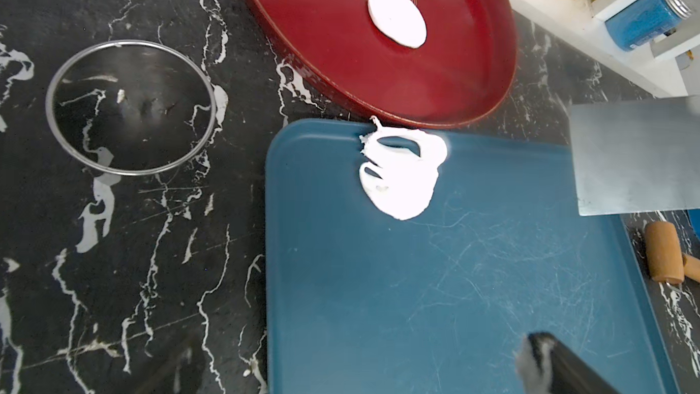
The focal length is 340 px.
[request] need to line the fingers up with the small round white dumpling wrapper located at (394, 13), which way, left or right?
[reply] Right
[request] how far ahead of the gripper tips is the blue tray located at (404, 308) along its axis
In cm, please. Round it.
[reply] 10 cm
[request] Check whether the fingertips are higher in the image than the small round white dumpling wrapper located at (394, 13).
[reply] No
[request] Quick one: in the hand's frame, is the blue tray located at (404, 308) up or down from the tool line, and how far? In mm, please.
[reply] Down: 104 mm
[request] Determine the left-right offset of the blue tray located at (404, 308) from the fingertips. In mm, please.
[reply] Right: 27 mm
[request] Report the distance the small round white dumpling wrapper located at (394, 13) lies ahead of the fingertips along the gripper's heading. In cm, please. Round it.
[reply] 29 cm
